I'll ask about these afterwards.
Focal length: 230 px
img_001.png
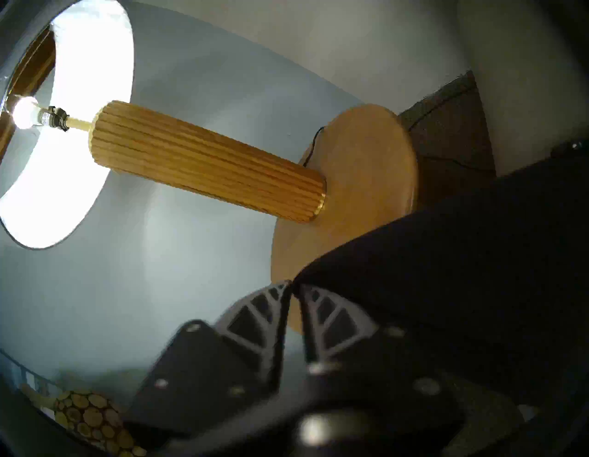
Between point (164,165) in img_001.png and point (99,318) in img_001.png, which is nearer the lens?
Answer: Between point (99,318) in img_001.png and point (164,165) in img_001.png, the lens is nearest to point (164,165) in img_001.png.
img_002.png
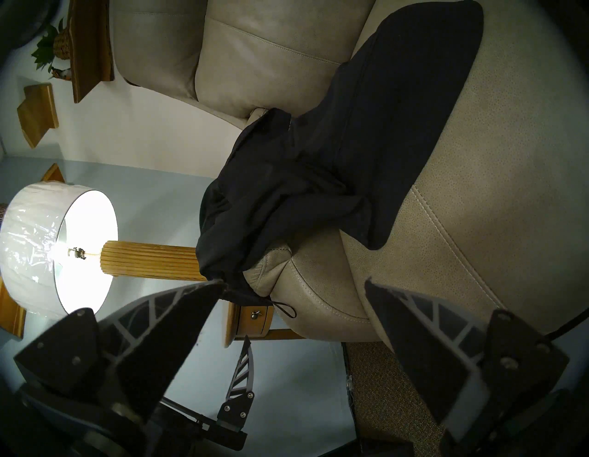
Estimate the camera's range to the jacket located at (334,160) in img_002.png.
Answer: Measured from the camera, the jacket located at (334,160) in img_002.png is 28.4 centimeters away.
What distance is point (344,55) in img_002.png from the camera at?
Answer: From where the picture was taken, point (344,55) in img_002.png is about 43.1 centimeters away.
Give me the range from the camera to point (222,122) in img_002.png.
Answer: The picture puts point (222,122) in img_002.png at a depth of 119.5 centimeters.
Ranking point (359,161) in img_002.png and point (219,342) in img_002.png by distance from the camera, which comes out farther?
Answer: Of point (359,161) in img_002.png and point (219,342) in img_002.png, the one sitting further away is point (219,342) in img_002.png.
